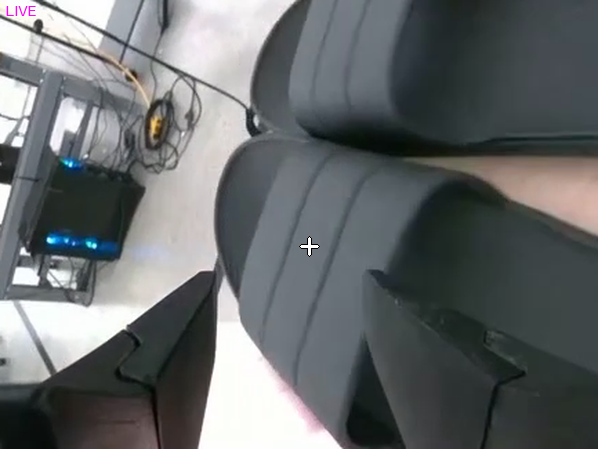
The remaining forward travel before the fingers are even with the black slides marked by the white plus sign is 4 cm.
